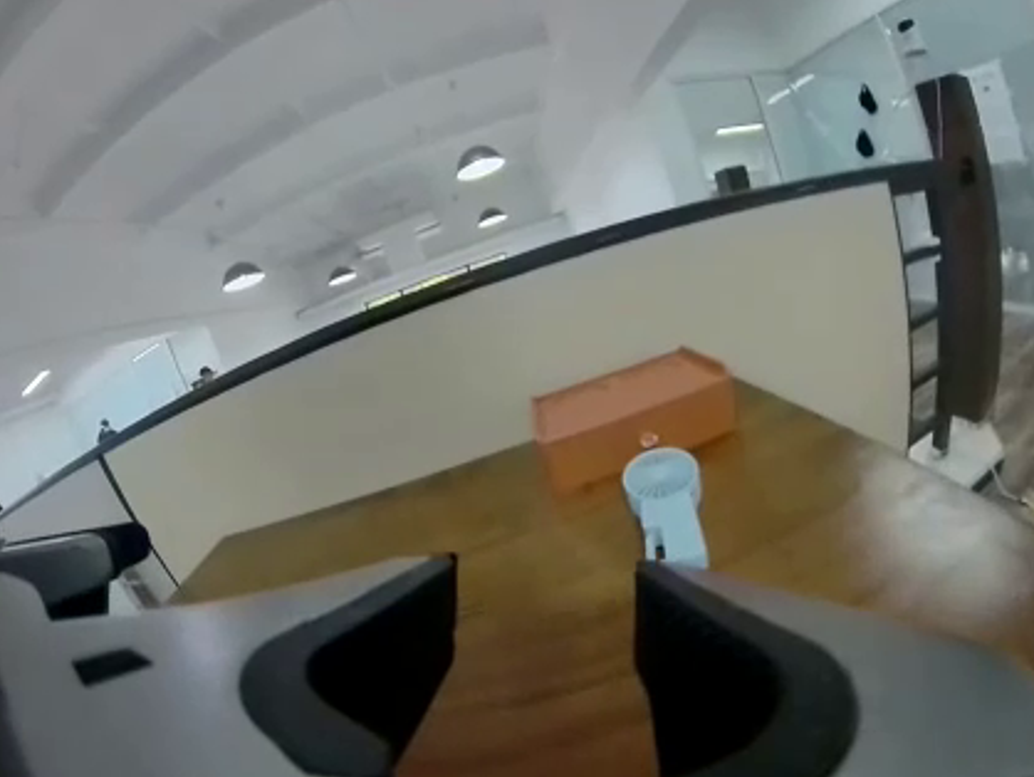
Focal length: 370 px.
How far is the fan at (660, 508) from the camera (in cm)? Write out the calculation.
Real span: about 5.7 cm
Opposite edges: (631, 511), (698, 505)
Span in the image = sqrt((698 - 631)^2 + (511 - 505)^2) = 67 px
Depth = focal length * real span / span in the image = 370 * 5.7 / 67 = 31.5 cm
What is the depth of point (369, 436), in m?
0.574
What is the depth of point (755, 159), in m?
3.016
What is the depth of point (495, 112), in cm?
400.1
